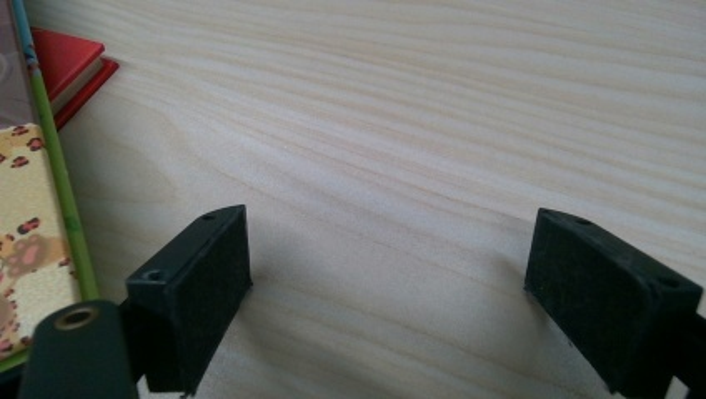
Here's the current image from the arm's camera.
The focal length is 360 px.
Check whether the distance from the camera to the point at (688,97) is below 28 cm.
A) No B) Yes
B) Yes
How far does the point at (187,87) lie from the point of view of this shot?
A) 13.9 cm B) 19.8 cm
A) 13.9 cm
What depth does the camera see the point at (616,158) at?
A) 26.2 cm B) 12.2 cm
B) 12.2 cm
